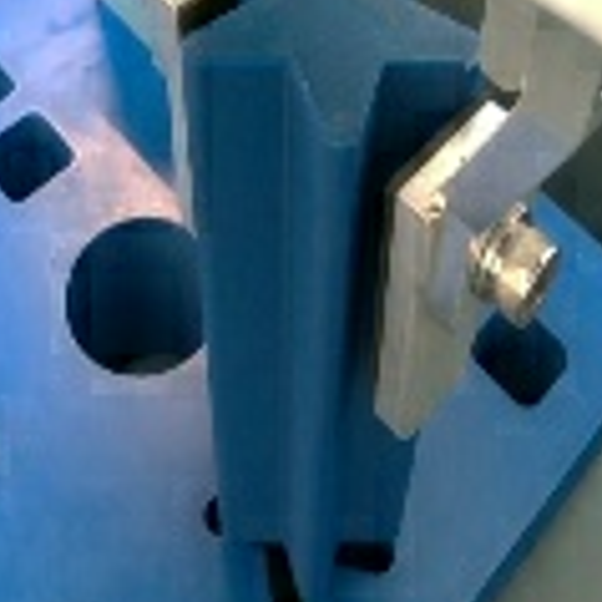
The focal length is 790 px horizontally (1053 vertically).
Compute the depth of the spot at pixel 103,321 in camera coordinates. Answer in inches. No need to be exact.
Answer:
10 in.
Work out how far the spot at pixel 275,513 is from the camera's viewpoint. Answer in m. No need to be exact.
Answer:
0.17 m.
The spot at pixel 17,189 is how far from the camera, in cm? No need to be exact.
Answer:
26 cm.
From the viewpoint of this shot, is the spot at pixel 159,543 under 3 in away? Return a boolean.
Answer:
False
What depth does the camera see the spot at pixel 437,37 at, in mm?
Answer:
120 mm.
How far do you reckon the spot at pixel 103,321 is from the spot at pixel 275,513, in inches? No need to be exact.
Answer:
4 in.
